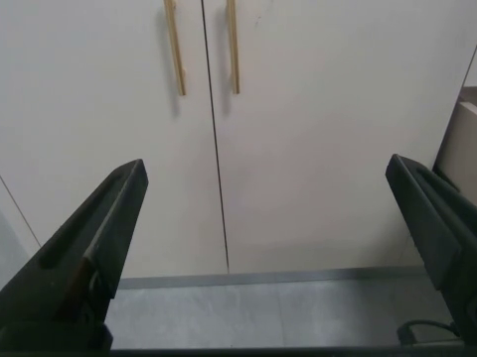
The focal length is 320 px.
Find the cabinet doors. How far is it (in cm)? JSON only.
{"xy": [326, 118], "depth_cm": 53.5}
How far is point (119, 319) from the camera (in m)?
0.759
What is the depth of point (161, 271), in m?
0.733
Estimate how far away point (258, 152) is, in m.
0.566
